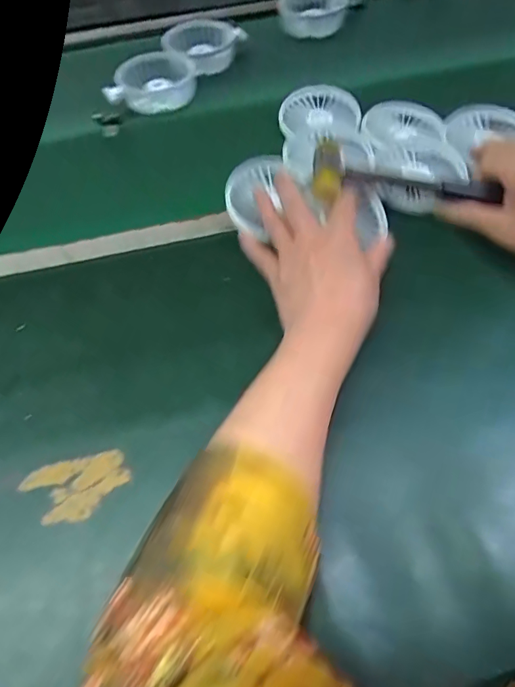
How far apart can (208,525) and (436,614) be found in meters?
0.148

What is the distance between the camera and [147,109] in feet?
1.663

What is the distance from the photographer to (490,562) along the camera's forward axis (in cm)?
26.2

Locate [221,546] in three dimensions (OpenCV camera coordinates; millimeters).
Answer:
(-16, 90, 200)

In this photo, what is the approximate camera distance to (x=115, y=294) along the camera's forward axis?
36.8cm

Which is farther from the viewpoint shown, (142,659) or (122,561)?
(122,561)

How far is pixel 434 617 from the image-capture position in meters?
0.251

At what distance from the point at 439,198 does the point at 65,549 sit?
15.10 inches

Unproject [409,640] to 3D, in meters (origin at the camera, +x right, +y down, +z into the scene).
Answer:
(0.084, 0.164, 0.249)

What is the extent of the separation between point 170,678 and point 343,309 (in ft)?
0.757

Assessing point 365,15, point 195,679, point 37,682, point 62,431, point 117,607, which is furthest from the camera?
point 365,15

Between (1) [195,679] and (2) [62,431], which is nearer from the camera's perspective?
(1) [195,679]

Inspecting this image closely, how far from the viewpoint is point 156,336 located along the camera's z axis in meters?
0.351

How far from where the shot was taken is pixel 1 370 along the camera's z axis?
34.3 centimetres

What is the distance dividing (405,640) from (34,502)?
238 mm

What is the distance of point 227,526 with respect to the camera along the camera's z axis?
207mm

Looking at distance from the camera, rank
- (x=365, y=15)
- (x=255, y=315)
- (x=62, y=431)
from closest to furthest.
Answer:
(x=62, y=431) < (x=255, y=315) < (x=365, y=15)

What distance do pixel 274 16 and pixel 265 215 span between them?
0.362 meters

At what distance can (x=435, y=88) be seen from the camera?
0.714 meters

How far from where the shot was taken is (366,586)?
26.2 centimetres

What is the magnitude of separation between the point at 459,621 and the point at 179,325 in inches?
10.40

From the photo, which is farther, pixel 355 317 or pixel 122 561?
pixel 355 317

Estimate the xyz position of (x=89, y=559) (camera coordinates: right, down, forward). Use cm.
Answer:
(-10.2, 13.2, 27.4)
